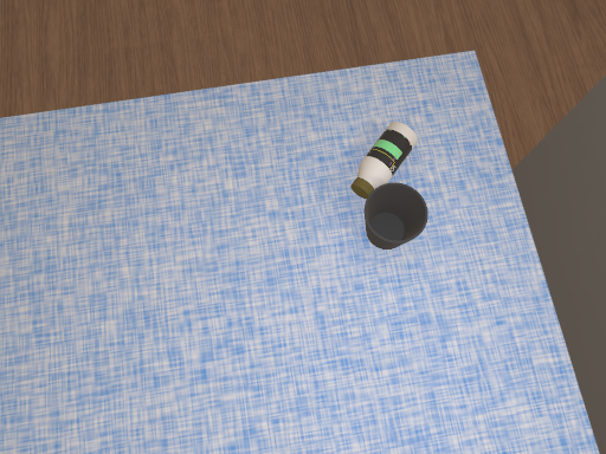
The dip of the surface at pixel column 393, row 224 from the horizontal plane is 1°.
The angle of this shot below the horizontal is 73°.
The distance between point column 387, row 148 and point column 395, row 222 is 10 cm.
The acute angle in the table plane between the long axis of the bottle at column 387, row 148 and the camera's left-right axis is 54°.
